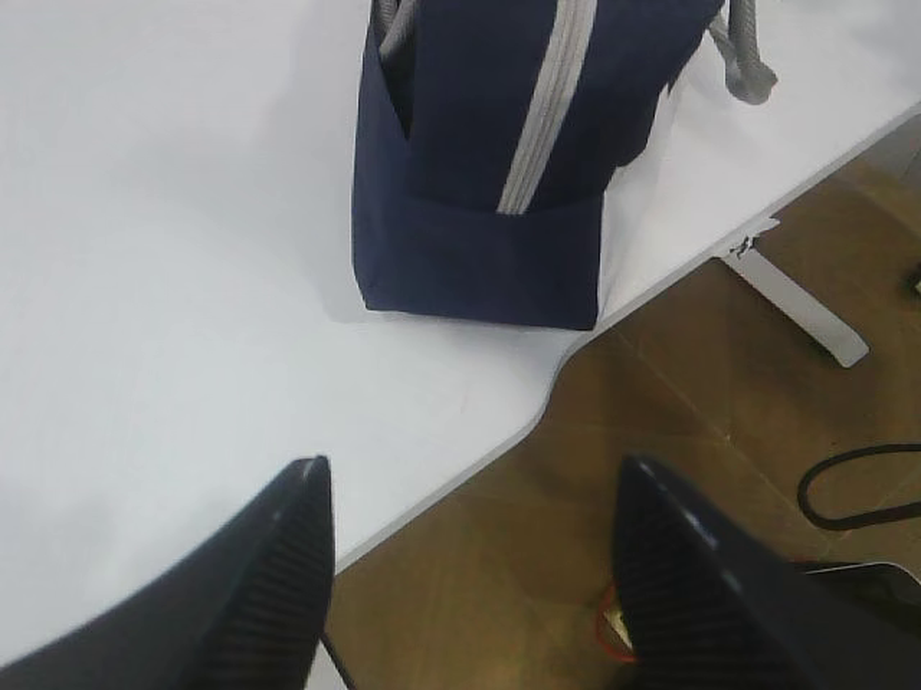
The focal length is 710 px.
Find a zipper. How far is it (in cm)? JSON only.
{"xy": [564, 58], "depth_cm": 28.0}
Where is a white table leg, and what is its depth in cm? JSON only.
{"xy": [836, 337], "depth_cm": 123.1}
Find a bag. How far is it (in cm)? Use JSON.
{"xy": [504, 108], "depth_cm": 29.3}
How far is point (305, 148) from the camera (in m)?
0.51
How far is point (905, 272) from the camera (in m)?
1.31
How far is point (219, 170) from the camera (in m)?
0.50
